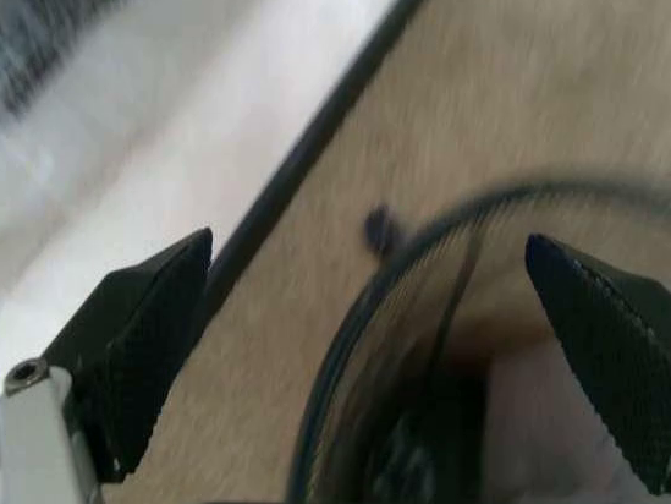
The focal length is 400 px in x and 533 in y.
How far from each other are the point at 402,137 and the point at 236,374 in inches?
11.07

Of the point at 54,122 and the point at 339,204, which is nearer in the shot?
the point at 54,122

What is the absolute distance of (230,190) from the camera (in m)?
0.37

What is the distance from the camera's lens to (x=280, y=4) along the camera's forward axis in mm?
312

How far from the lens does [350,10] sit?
400mm

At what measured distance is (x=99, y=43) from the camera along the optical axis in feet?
0.61

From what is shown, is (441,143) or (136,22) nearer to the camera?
(136,22)

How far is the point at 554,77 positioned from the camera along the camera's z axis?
19.19 inches

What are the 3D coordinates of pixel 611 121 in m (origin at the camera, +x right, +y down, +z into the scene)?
(0.325, -0.115, 0.461)

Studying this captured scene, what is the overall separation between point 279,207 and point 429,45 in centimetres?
25.7

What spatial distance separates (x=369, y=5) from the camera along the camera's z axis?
0.43m

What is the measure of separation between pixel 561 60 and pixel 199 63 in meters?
0.45

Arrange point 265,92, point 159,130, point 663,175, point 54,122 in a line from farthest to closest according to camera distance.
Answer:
1. point 663,175
2. point 265,92
3. point 159,130
4. point 54,122

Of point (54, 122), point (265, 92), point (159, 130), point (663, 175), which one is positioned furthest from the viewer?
point (663, 175)

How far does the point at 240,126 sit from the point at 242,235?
0.11 metres

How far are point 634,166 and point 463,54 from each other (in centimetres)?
21.9

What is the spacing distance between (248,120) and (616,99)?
0.43 metres

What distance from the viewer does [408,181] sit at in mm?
466

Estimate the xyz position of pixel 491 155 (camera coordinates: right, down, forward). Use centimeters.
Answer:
(18.4, -8.5, 46.5)

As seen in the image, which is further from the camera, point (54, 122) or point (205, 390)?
point (205, 390)

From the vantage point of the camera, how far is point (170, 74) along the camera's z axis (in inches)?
9.14

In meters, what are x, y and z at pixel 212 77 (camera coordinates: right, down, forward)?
(-0.089, -0.094, 0.285)

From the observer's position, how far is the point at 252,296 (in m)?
0.44
